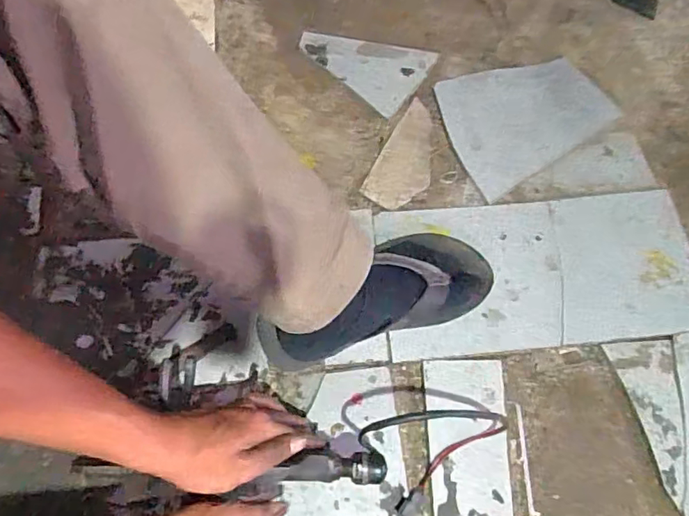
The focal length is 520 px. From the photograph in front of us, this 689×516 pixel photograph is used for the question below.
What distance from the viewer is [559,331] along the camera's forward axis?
608 millimetres

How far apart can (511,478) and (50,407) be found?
0.452 metres

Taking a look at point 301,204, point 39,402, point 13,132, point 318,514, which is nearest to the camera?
point 13,132

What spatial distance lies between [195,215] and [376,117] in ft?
1.390

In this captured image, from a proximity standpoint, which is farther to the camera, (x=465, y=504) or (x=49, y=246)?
(x=49, y=246)

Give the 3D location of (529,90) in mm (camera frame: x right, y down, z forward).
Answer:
(252, -228, 716)

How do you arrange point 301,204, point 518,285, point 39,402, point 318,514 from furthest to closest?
point 518,285, point 318,514, point 301,204, point 39,402

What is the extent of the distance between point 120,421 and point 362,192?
41.1cm

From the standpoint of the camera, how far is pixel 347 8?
2.561 ft

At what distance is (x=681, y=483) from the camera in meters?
0.541

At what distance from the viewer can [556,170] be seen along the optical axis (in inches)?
26.64

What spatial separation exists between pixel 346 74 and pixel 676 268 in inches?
19.36

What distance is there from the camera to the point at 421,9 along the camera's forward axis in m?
0.777

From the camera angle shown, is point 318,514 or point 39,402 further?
point 318,514

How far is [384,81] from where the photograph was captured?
28.95 inches

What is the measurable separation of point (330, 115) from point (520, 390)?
1.418ft

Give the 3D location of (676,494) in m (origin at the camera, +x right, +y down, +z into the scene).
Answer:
(0.341, 0.243, 0.539)

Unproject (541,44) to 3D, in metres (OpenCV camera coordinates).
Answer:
(0.277, -0.301, 0.738)

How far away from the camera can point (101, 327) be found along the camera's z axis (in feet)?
1.981

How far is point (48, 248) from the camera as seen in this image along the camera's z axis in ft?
2.067

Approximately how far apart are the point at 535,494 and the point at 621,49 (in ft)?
1.963

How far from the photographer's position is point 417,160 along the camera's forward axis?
2.276ft

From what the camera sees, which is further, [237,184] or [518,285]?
[518,285]
